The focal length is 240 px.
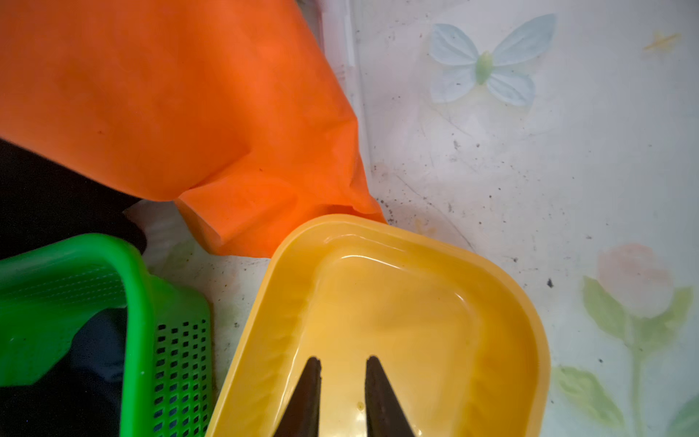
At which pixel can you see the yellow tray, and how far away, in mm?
[530,341], 126 mm

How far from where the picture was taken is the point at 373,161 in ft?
0.760

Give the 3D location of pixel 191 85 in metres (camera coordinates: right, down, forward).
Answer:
(-0.064, -0.056, 0.103)

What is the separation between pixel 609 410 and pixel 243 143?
11.10 inches

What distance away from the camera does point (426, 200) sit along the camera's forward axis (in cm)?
21.2

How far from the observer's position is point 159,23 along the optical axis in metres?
0.081

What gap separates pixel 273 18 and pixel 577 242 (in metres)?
0.230

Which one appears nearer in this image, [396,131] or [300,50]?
[300,50]

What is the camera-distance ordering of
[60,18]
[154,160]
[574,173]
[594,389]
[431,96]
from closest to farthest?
[60,18]
[154,160]
[594,389]
[574,173]
[431,96]

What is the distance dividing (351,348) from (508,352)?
109 millimetres

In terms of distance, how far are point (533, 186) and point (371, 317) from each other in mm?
161

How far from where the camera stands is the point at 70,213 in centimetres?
22.6

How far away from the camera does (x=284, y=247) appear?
16.1cm

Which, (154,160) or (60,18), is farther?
(154,160)

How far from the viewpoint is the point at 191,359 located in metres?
0.196

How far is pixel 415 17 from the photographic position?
0.820ft

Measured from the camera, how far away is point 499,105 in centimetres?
21.2

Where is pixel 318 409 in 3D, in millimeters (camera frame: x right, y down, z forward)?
(-7, 46, 67)
